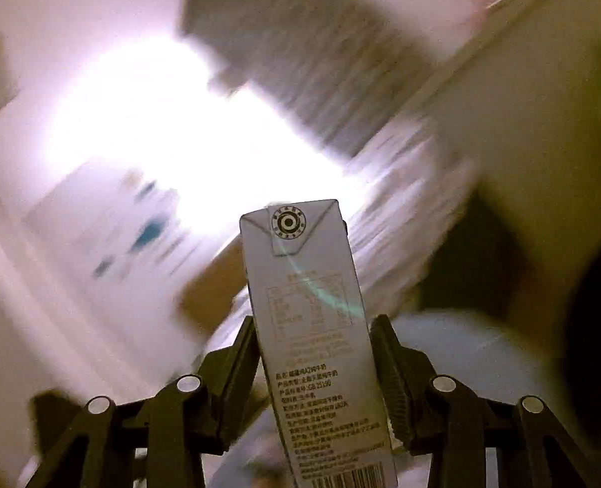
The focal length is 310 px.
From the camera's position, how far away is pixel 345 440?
0.298 feet

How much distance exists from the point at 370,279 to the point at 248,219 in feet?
2.581

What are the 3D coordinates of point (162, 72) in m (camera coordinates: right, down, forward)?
(-1.389, -1.714, 2.539)

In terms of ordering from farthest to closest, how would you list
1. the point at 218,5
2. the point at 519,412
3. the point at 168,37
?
the point at 168,37
the point at 218,5
the point at 519,412

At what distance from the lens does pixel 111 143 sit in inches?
109.06

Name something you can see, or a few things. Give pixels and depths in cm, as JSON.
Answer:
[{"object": "tall white milk carton", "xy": [315, 343], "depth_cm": 9.7}]

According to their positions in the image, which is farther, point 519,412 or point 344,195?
point 344,195

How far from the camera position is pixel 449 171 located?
108.8 centimetres

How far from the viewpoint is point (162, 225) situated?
2.767 metres

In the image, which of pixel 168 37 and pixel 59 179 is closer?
pixel 168 37

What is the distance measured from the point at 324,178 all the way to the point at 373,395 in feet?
8.640

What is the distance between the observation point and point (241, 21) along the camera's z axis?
6.120 ft

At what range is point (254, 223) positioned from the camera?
0.343 feet

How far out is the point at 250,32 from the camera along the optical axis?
1.915 m

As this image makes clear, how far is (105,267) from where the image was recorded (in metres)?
2.439

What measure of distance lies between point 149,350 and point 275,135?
2166 millimetres

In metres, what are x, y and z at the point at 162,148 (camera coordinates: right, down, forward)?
(-1.473, -1.022, 2.982)

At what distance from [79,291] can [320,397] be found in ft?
9.795
